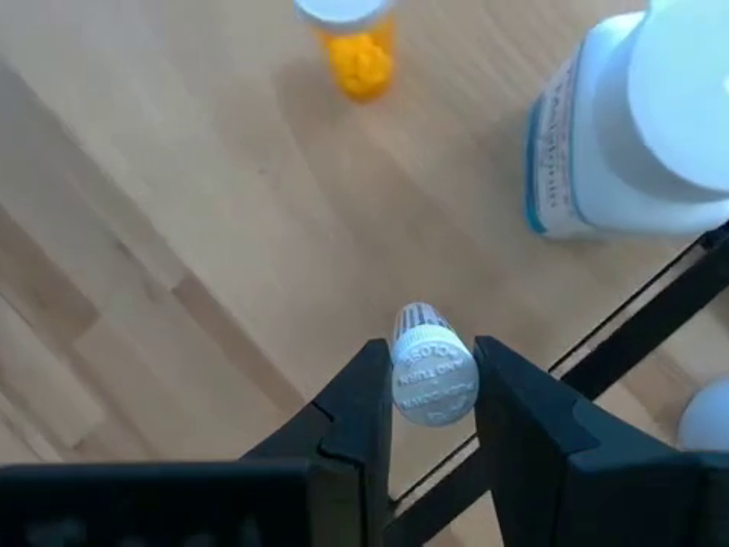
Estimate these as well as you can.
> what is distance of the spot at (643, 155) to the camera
0.087 metres
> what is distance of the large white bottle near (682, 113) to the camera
0.082 metres
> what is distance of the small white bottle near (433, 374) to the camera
0.096 metres
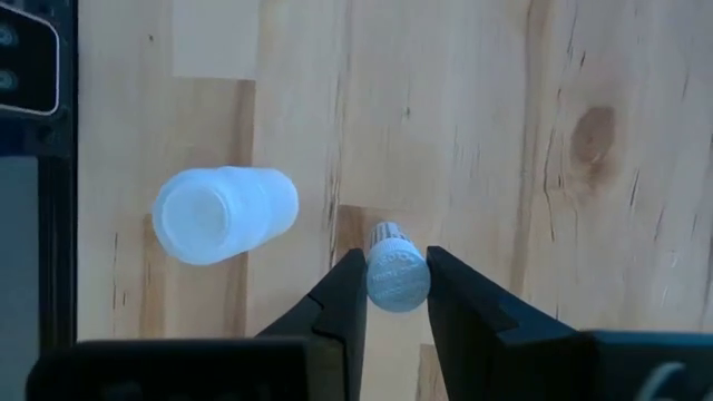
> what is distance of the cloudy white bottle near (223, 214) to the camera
0.111 metres
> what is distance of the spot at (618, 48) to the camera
0.152 metres
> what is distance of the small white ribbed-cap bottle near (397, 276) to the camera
0.096 metres
